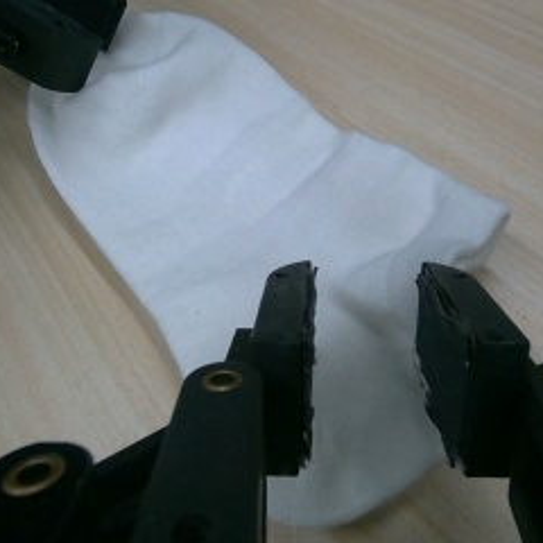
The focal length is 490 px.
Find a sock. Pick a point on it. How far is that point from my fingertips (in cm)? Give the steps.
Where the fingertips would meet: at (361, 299), depth ≈ 11.2 cm
Sock: at (218, 186), depth ≈ 15.2 cm
Ahead = object depth − fingertip depth = 15.2 − 11.2 = 4.0 cm
Right of the fingertips ≈ -4.1 cm
Down from the fingertips ≈ -3.3 cm
Straight-line distance = √(ahead² + right² + down²) = √(4.0² + (-4.1)² + (-3.3)²) = 6.6 cm
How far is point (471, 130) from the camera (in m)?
0.157
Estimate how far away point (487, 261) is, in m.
0.135
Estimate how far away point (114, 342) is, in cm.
13.9
